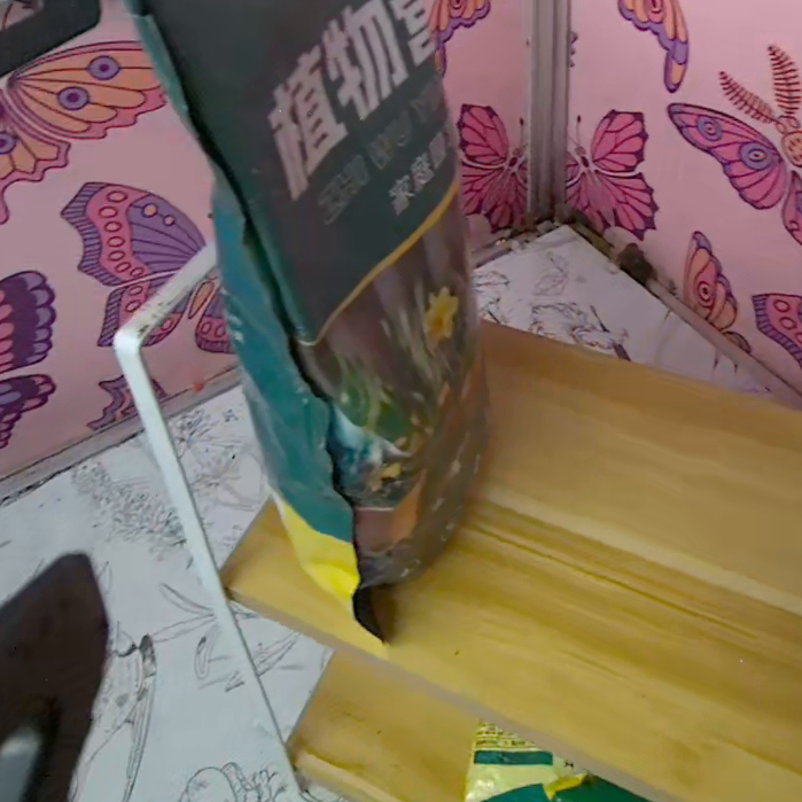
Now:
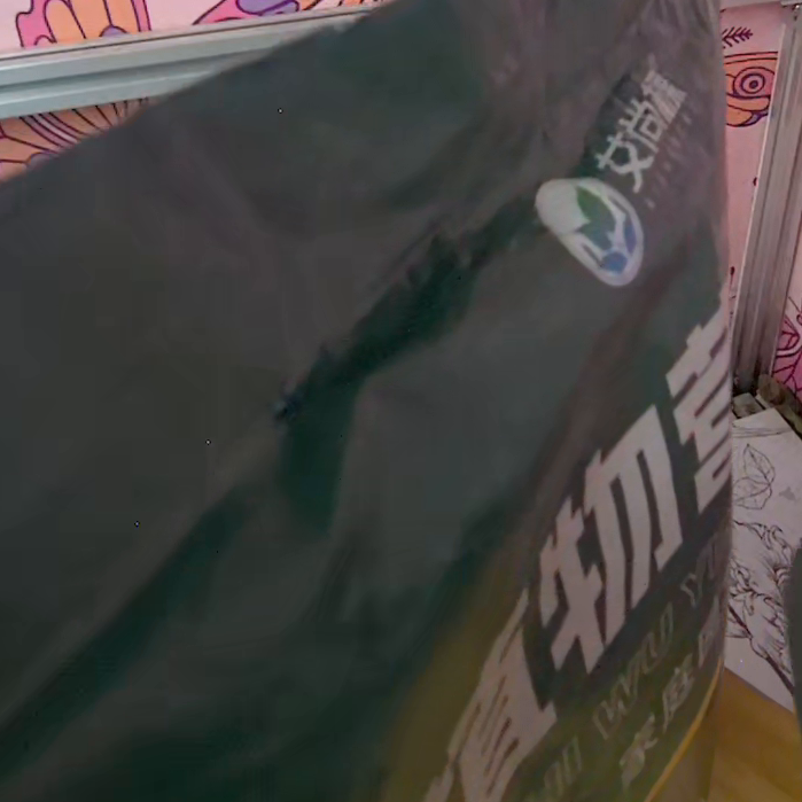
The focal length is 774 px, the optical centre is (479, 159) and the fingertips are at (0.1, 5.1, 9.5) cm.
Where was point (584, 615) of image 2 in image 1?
[354, 87]
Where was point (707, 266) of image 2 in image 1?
out of view
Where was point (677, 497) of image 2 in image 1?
[400, 51]
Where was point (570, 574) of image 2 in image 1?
[343, 62]
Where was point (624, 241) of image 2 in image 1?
out of view
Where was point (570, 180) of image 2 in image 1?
out of view
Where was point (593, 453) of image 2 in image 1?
[347, 5]
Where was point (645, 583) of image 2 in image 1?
[388, 89]
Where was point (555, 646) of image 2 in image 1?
[340, 94]
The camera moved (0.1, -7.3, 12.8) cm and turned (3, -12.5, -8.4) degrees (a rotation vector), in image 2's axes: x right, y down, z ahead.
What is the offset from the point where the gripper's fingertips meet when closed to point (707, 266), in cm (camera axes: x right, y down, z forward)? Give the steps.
In image 1: out of view, so can't triangulate
Depth by eye ≈ 13.6 cm
Right of the camera = (x - centre x) * depth / focal length = (707 - 479) * 13.6 / 774 = 4.0 cm
Down from the camera = (y - centre y) * depth / focal length = (266 - 159) * 13.6 / 774 = 1.9 cm
From the fingertips = (right, down, depth) - fingertips = (4.0, 1.9, 13.6) - (0.1, 5.1, 9.5) = (3.9, -3.2, 4.1) cm
Between the fingers? no
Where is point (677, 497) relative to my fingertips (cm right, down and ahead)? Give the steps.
In image 1: (400, 51)
Lens distortion: small, but non-square pixels can throw off triangulation
Depth by eye ≈ 13.1 cm
Right of the camera ≈ 3.4 cm
Down from the camera ≈ 5.3 cm
From the fingertips = (right, down, depth) - fingertips = (3.4, 5.3, 13.1) - (0.1, 5.1, 9.5) = (3.3, 0.2, 3.6) cm
Between the fingers? no
